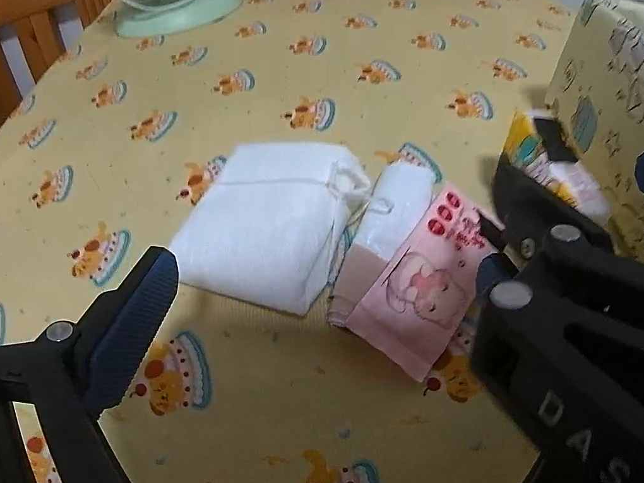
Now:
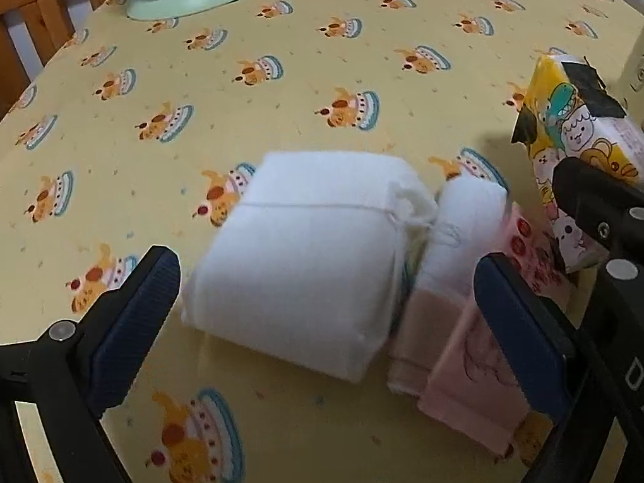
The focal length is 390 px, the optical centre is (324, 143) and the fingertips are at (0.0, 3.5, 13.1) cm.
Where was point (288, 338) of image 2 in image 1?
[248, 283]
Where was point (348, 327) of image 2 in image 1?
[296, 274]
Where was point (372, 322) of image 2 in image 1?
[316, 269]
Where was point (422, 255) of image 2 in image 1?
[360, 221]
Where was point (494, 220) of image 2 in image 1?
[421, 194]
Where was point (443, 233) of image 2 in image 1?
[377, 204]
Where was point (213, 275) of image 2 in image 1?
[189, 240]
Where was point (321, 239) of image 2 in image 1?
[276, 207]
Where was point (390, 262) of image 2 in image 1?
[330, 223]
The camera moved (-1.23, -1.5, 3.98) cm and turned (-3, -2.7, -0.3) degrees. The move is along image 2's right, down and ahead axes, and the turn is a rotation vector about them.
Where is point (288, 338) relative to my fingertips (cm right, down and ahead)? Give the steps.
Match in image 1: (248, 283)
Lens distortion: too large to triangulate
Depth by eye ~ 11.2 cm
Right of the camera ~ -1.1 cm
Down from the camera ~ 6.2 cm
Offset = (right, down, depth) - fingertips = (-1.1, 6.2, 11.2) - (0.0, 3.5, 13.1) = (-1.1, 2.7, -1.9) cm
Between the fingers? no
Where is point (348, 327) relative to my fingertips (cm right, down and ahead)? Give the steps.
Match in image 1: (296, 274)
Lens distortion: too large to triangulate
Depth by eye ~ 11.1 cm
Right of the camera ~ 0.7 cm
Down from the camera ~ 5.7 cm
Offset = (right, down, depth) - fingertips = (0.7, 5.7, 11.1) - (0.0, 3.5, 13.1) = (0.7, 2.2, -2.0) cm
Between the fingers? maybe
